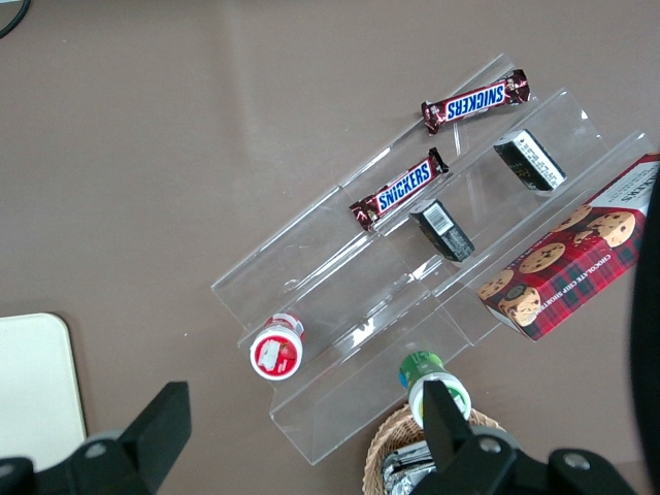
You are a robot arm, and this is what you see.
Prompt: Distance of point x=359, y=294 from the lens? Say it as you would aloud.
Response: Sixty centimetres.

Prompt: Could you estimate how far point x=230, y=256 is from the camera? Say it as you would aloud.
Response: Fifty-nine centimetres.

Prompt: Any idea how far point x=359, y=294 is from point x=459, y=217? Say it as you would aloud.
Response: Eighteen centimetres.

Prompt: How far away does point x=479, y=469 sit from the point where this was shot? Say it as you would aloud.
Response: Nine centimetres.

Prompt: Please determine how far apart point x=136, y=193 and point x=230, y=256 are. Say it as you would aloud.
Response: Sixteen centimetres.

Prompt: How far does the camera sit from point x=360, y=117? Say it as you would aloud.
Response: Fifty-eight centimetres.

